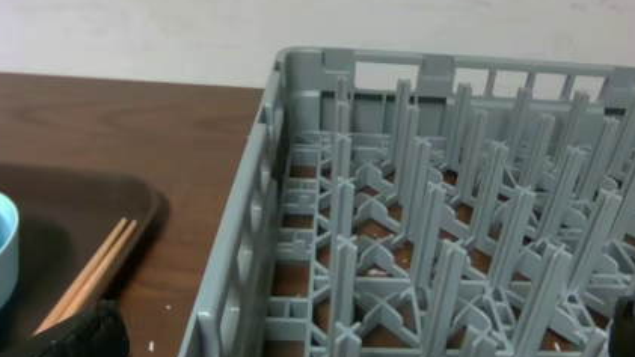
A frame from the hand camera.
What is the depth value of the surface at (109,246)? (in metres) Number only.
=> 0.356
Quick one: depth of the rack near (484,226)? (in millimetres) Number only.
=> 351
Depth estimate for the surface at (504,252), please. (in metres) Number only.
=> 0.304
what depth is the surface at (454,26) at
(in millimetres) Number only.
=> 551
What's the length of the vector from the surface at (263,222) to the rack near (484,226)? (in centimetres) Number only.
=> 16.5
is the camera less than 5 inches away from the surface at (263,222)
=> No
